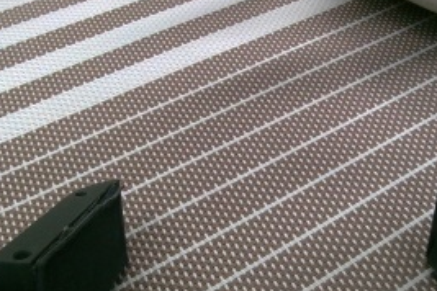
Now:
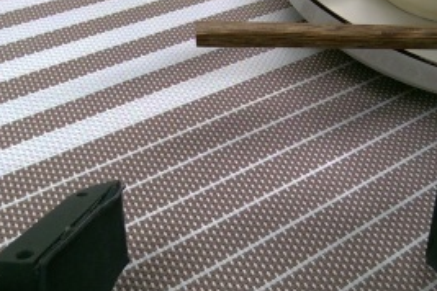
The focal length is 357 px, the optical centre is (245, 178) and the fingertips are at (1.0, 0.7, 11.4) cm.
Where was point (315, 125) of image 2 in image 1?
[352, 72]
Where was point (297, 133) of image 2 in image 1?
[333, 81]
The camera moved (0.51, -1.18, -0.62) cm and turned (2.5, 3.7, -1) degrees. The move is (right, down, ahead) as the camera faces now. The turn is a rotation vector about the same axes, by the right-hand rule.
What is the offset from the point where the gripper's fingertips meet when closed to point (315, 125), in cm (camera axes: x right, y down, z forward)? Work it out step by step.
In image 1: (352, 72)
Lens distortion: small
With the camera's turn undone = (352, 72) rotated by (-2.5, -3.7, 1) degrees = (328, 92)
Parallax in y = 92 - 125 = -33 px
Pixels from centre = 92 - 178 = -86 px
Depth = (focal length * move down - pixels from centre * move ahead) / parallax = (357 * (-1.18) - (-86) * (-0.62)) / (-33) = (-421.26 - 53.32) / (-33) = -474.58 / (-33) = 14.4 cm
Right of the camera = (x - centre x) * depth / focal length = (315 - 245) * 14.4 / 357 = 2.8 cm
Down from the camera = (y - centre y) * depth / focal length = (125 - 178) * 14.4 / 357 = -2.1 cm
From the fingertips = (right, down, depth) - fingertips = (2.8, -2.1, 14.4) - (1.0, 0.7, 11.4) = (1.8, -2.8, 3.0) cm
Between the fingers? no
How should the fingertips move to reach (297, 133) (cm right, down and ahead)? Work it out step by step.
In image 1: (333, 81)
Lens distortion: small
With the camera's turn undone = (333, 81) rotated by (-2.5, -3.7, 1) degrees = (310, 100)
Parallax in y = 100 - 133 = -33 px
Pixels from centre = 100 - 178 = -78 px
Depth = (focal length * move down - pixels from centre * move ahead) / parallax = (357 * (-1.18) - (-78) * (-0.62)) / (-33) = (-421.26 - 48.36) / (-33) = -469.62 / (-33) = 14.2 cm
Right of the camera = (x - centre x) * depth / focal length = (297 - 245) * 14.2 / 357 = 2.1 cm
Down from the camera = (y - centre y) * depth / focal length = (133 - 178) * 14.2 / 357 = -1.8 cm
From the fingertips = (right, down, depth) - fingertips = (2.1, -1.8, 14.2) - (1.0, 0.7, 11.4) = (1.1, -2.5, 2.8) cm
Between the fingers? no
